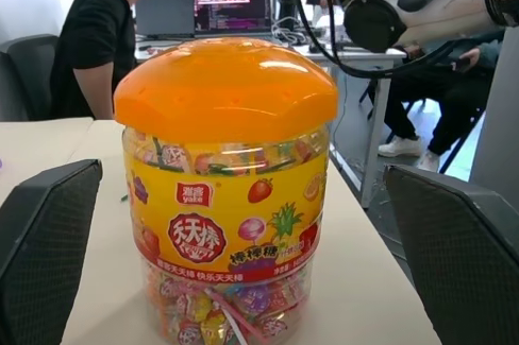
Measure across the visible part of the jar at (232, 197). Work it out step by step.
True size ≈ 11.1 cm
Edges: (130, 197), (323, 197)
Size in the image = 323 − 130 = 193 px
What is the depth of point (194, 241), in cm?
22.2
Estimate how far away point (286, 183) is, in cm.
21.2
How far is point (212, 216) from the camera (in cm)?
21.3
